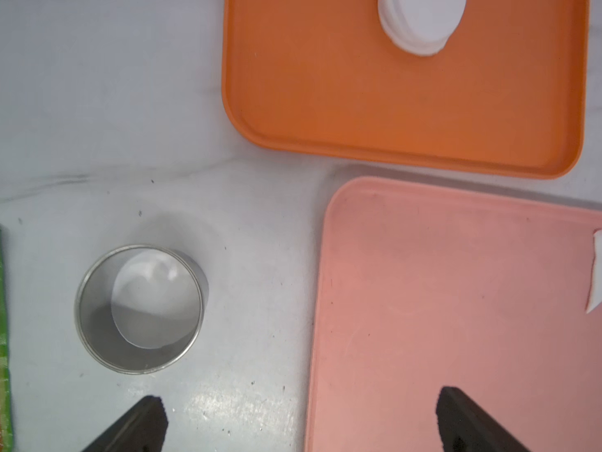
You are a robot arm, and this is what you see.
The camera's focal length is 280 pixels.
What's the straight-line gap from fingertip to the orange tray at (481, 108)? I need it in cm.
around 26.4 centimeters

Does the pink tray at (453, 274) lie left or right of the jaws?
right

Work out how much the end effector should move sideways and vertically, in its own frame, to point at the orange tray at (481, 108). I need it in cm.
16.6 centimeters to the right, 7.9 centimeters up

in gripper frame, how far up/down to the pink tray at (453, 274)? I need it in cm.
3.6 centimeters down

